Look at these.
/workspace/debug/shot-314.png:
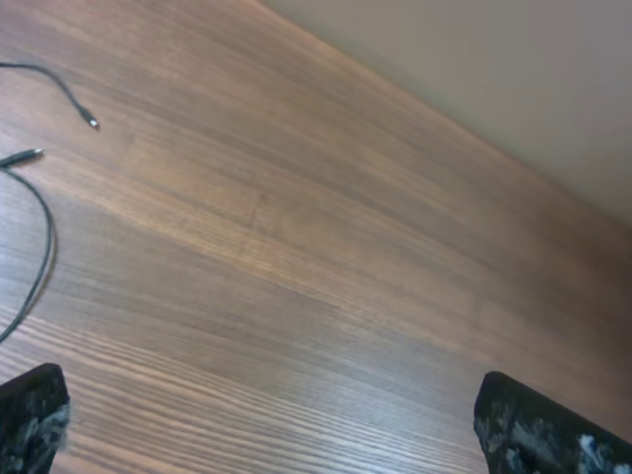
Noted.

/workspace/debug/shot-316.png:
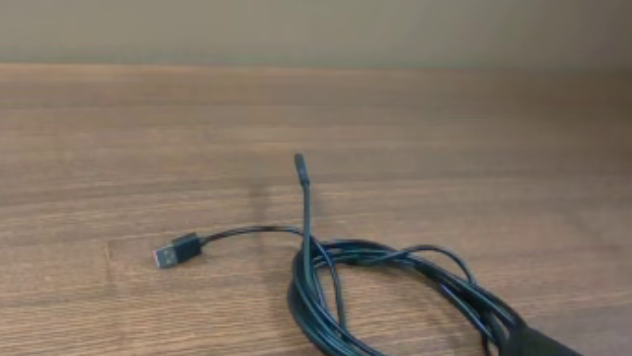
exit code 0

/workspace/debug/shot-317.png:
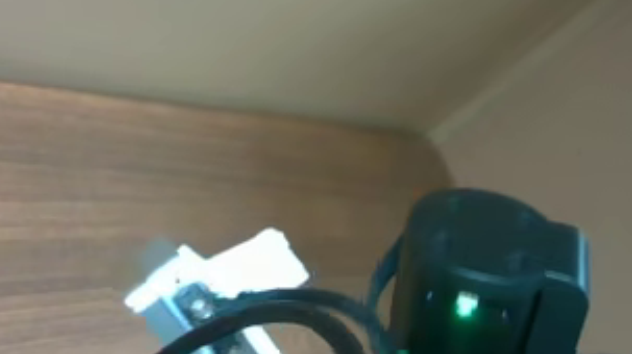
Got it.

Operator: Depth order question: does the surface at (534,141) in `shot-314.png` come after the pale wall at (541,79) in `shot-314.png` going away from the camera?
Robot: yes
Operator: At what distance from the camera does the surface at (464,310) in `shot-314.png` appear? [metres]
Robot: Close to 0.649 metres.
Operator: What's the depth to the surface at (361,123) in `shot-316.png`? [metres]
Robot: It's 0.598 metres away.
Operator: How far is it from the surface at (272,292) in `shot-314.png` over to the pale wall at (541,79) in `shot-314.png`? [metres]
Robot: It comes to 0.506 metres.
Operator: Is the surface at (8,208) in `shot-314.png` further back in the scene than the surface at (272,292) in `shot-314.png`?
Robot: no
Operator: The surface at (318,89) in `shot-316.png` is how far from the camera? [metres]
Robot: It's 0.642 metres away.
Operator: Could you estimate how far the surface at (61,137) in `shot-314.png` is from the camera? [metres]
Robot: Its depth is about 0.430 metres.
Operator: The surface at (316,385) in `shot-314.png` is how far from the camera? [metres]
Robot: Around 0.503 metres.
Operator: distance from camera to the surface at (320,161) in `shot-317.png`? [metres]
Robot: Looks like 0.945 metres.
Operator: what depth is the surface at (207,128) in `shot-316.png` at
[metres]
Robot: About 0.520 metres.
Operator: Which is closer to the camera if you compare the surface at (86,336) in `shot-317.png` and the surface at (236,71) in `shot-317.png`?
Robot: The surface at (86,336) in `shot-317.png` is closer to the camera.
